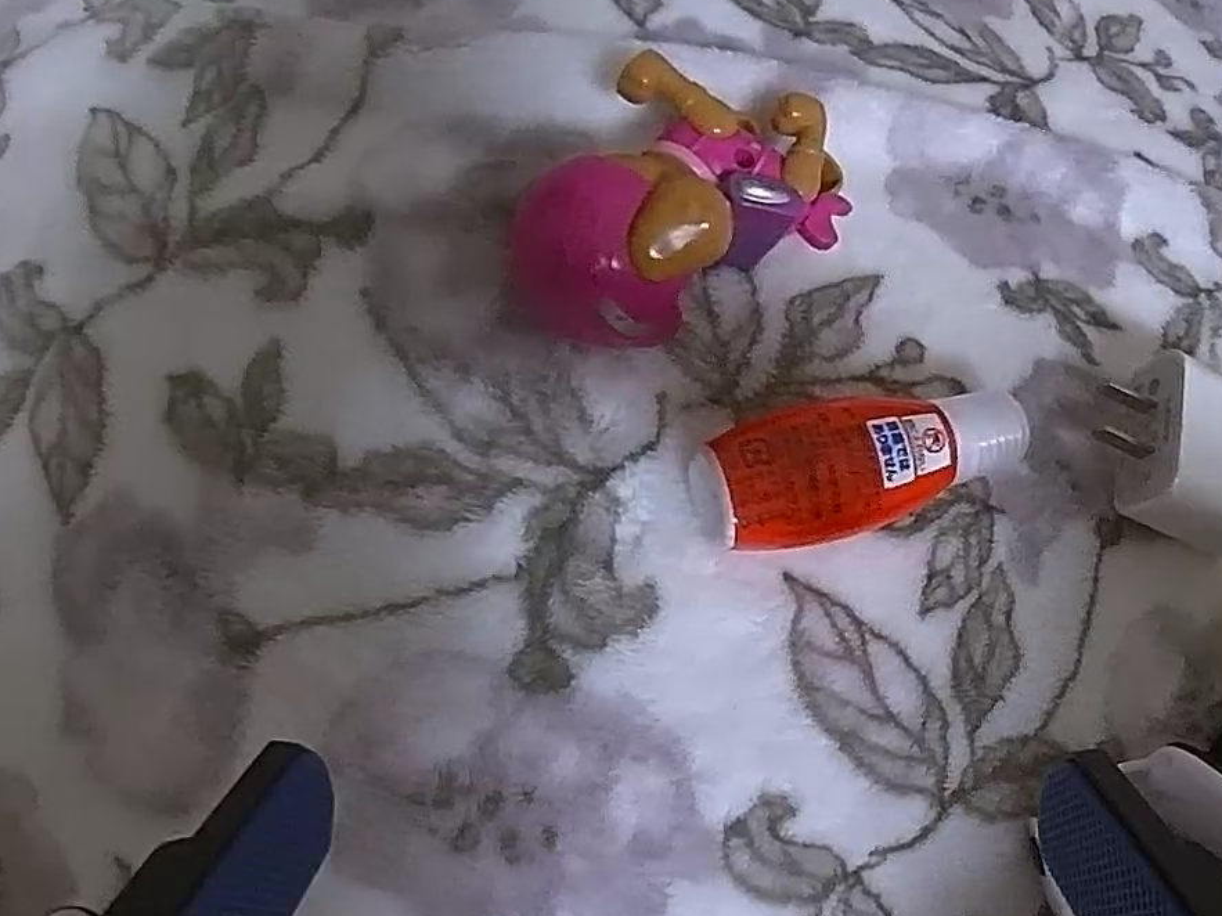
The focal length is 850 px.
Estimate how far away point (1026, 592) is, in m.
0.18
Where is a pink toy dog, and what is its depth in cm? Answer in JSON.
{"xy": [664, 219], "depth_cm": 14.7}
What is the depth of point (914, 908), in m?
0.16
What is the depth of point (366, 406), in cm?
16.4
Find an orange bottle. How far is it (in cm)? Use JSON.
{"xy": [831, 468], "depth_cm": 16.0}
